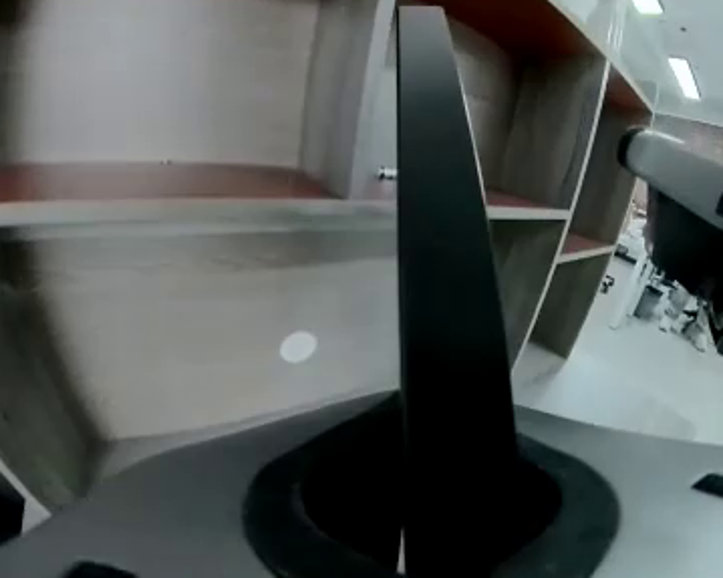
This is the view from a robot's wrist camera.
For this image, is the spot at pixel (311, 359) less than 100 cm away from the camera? Yep
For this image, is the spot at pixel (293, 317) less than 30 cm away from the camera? Nope
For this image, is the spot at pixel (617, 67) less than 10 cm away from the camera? Nope
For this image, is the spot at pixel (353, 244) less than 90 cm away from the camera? Yep
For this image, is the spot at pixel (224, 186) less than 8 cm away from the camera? Nope
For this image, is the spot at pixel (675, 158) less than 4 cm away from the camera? Nope
